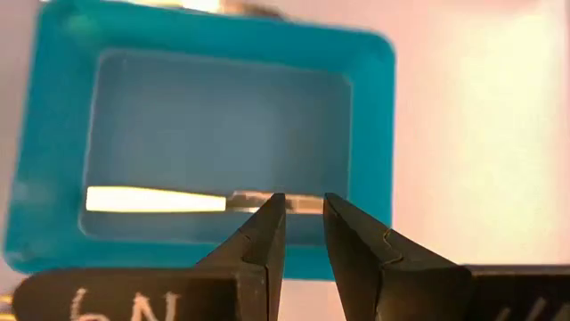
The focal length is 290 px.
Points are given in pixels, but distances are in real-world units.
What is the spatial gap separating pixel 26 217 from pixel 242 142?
16.5 cm

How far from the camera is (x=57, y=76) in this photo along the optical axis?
0.22 meters

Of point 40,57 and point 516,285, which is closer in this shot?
point 516,285

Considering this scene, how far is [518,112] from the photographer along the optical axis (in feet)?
1.03

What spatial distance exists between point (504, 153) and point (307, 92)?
22.3 centimetres

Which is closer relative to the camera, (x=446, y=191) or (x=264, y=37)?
(x=264, y=37)

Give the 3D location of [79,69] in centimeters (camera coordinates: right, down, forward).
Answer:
(-16.9, -7.3, 24.0)

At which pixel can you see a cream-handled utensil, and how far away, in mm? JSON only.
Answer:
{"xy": [160, 200], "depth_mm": 255}

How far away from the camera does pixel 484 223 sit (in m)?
0.30

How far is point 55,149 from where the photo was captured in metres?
0.22

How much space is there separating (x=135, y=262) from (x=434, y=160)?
289mm

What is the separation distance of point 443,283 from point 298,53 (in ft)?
0.78

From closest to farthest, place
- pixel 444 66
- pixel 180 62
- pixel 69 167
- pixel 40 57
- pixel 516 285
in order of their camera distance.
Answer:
pixel 516 285, pixel 40 57, pixel 69 167, pixel 180 62, pixel 444 66

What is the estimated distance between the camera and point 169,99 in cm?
26.5

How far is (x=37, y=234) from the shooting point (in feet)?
0.66

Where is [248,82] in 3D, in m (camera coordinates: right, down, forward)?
(-0.033, -0.071, 0.276)

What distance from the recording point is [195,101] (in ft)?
0.88

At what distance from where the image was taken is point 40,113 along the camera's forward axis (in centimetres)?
20.1
